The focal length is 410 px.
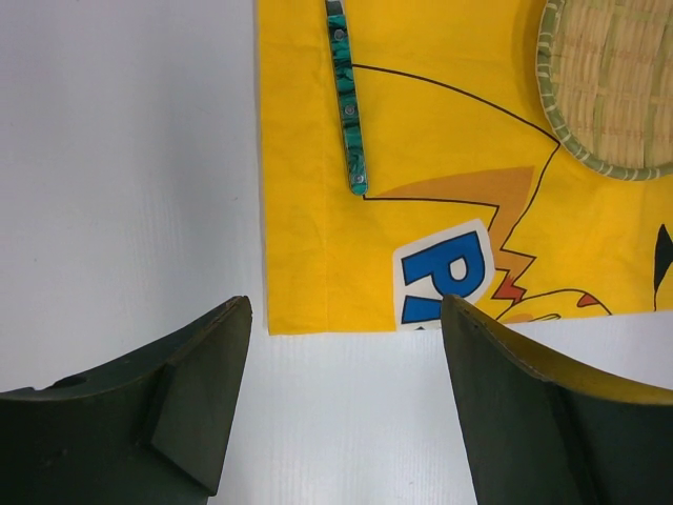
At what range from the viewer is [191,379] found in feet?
0.309

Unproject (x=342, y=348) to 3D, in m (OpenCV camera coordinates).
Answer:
(0.000, 0.074, 0.319)

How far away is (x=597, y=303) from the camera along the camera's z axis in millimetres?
346

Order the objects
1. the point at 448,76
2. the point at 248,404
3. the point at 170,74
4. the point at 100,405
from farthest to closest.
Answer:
1. the point at 248,404
2. the point at 448,76
3. the point at 170,74
4. the point at 100,405

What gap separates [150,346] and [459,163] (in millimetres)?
257

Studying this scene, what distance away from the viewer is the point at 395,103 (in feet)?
0.929

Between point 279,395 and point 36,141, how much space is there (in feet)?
0.785

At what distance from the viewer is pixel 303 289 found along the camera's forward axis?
30.2cm

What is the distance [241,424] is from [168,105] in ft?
0.782

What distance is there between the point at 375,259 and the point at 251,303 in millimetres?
97

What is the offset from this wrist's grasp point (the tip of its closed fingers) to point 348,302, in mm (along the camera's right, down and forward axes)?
(4, 18, 161)

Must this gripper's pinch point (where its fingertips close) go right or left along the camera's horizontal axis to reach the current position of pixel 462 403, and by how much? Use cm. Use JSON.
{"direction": "right", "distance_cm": 3.5}

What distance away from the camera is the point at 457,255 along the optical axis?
0.316 meters

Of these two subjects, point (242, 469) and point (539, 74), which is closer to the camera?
point (539, 74)

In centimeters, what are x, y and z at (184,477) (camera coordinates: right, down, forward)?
(-3.5, 5.0, 9.1)

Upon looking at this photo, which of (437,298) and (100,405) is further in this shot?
(437,298)

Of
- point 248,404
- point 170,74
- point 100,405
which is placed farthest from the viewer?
point 248,404

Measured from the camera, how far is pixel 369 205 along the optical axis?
0.296 meters

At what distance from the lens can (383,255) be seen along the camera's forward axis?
30.6 cm

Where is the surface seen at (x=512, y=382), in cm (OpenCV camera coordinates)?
(3.5, 2.7, 8.4)

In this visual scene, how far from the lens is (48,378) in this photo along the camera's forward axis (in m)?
0.288

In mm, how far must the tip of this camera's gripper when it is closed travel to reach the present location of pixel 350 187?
154

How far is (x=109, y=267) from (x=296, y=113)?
16.4 cm

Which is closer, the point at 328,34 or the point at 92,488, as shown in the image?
the point at 92,488

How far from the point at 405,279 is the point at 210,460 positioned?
22.5cm

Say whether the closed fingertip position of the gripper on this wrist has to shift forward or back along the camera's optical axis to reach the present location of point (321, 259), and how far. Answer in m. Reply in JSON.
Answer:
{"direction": "forward", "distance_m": 0.150}

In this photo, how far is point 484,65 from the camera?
287mm
